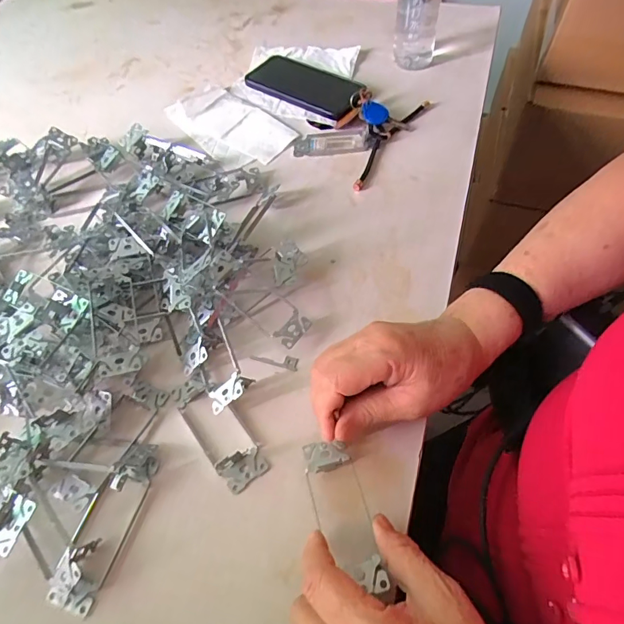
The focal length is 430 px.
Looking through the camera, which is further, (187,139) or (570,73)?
(570,73)

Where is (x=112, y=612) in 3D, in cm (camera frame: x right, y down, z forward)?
(-13.1, 19.7, 28.5)

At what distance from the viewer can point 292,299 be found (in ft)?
1.36

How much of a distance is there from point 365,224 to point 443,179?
112 mm

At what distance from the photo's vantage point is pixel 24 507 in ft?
0.94

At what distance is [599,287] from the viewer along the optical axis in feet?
1.13

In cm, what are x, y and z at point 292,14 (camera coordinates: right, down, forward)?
(-3.2, -47.4, 69.1)

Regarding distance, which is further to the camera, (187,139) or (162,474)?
(187,139)

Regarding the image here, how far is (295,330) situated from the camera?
386mm

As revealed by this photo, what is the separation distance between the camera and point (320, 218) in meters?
0.47

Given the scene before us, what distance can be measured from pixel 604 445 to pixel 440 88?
526 millimetres

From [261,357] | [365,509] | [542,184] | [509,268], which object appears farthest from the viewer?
[542,184]

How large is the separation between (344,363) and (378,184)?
0.27 metres

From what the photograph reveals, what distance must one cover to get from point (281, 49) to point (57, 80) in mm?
325

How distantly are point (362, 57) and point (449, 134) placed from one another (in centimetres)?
22.0

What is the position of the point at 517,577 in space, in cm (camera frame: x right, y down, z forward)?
(14.2, 18.3, 29.9)

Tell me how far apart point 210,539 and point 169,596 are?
4.1 centimetres

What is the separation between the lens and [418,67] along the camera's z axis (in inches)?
24.68

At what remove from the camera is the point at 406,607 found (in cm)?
24.2

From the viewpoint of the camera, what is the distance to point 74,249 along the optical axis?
419 mm

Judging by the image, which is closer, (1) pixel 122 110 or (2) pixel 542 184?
(1) pixel 122 110

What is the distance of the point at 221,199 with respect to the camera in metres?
0.48

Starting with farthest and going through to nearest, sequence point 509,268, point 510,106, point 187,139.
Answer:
point 510,106, point 187,139, point 509,268
